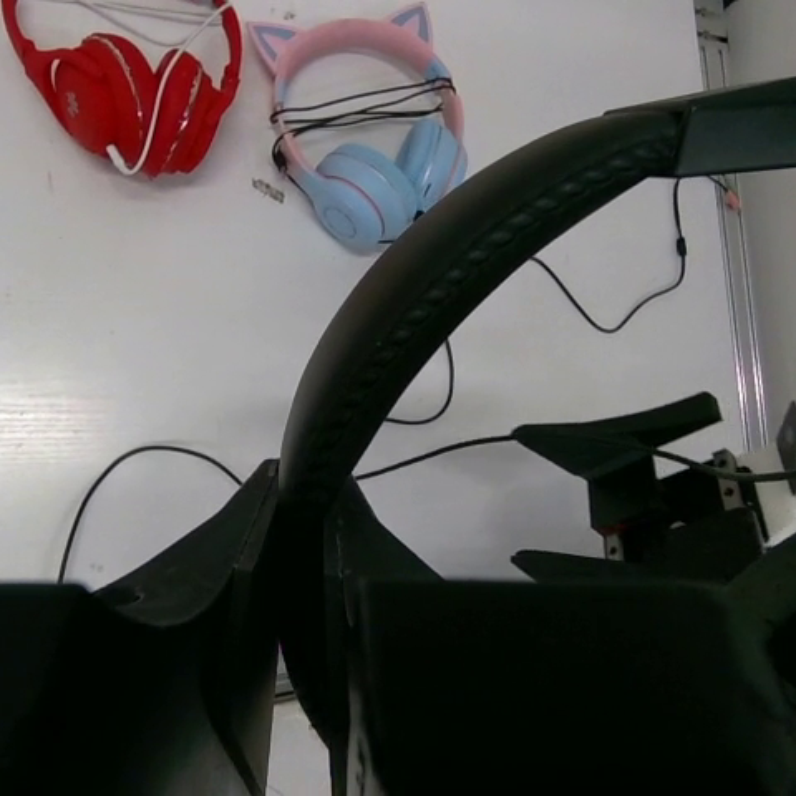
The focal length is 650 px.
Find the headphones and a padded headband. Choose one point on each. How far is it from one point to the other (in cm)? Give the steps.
Headphones: pixel (141, 116), depth ≈ 45.6 cm
Padded headband: pixel (373, 37), depth ≈ 58.2 cm
Gap in the image plane ≈ 21.4 cm
Depth gap = 58.2 - 45.6 = 12.6 cm
Straight-line distance = √(gap in the image plane² + depth gap²) = √(21.4² + 12.6²) = 24.8 cm
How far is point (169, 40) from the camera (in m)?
0.538
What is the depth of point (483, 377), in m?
0.625
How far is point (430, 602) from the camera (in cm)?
3.4
